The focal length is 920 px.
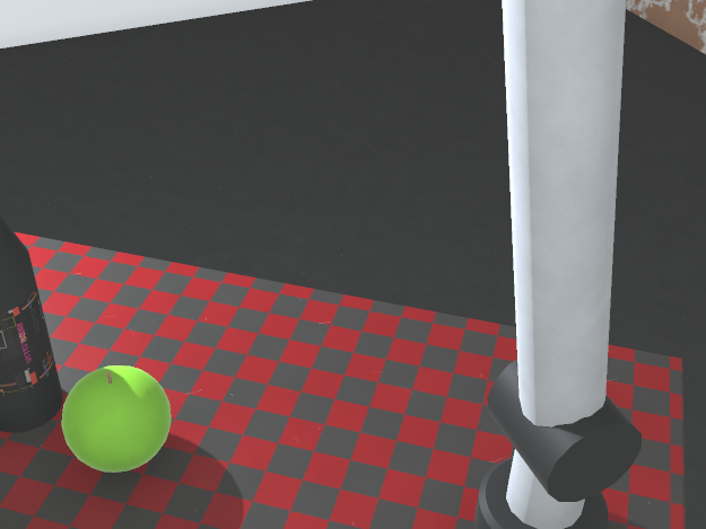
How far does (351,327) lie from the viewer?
2.584 ft

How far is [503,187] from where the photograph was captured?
2.59 meters

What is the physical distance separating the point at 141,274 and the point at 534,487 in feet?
1.40

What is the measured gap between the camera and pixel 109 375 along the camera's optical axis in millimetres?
623

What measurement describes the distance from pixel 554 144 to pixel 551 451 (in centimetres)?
20.0

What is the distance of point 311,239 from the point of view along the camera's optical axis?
2375 mm

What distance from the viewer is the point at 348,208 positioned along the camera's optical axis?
2495 millimetres

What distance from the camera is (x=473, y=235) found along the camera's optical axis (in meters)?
2.41

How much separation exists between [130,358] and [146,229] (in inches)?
66.59

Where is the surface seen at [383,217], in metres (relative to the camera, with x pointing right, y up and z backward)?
(0.081, 0.127, -2.464)

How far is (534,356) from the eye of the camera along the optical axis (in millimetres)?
497

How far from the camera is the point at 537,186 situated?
0.42m

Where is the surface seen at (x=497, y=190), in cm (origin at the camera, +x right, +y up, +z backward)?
(40.2, 20.8, -258.2)

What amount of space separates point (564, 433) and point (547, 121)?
204 millimetres

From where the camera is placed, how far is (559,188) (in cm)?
41.5

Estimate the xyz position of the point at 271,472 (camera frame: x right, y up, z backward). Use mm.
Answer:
(-59, -150, -660)

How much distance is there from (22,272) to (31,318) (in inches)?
1.56
